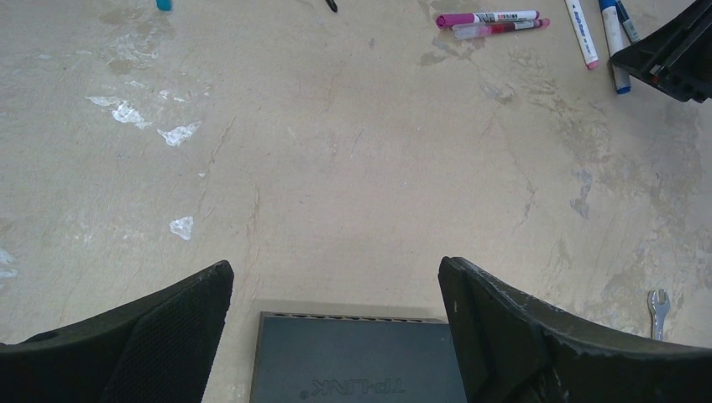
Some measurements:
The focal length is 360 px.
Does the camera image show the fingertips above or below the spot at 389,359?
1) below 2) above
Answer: 2
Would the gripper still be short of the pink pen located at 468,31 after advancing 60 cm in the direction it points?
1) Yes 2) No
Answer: 2
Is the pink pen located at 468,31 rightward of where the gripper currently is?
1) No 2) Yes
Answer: 2
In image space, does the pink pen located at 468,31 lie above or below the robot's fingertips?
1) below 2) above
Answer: 2
